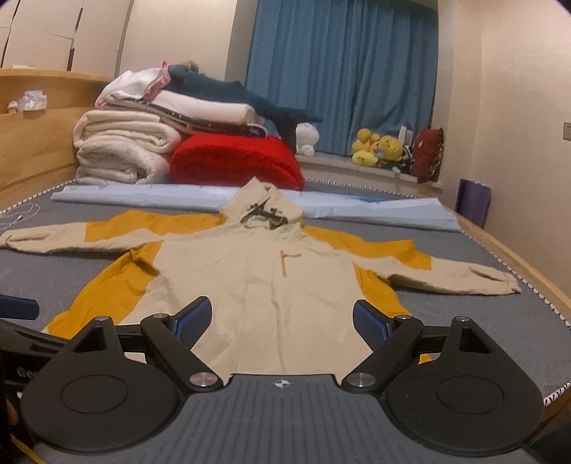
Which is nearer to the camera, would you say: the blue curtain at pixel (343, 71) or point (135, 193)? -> It's point (135, 193).
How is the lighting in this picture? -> Bright and fairly even
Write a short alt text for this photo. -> A beige and mustard garment lies spread out on a bed in front of a black robot gripper.
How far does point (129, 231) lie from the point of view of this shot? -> Estimated at 63.0 cm.
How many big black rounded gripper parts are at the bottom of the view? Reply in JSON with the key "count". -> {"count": 2}
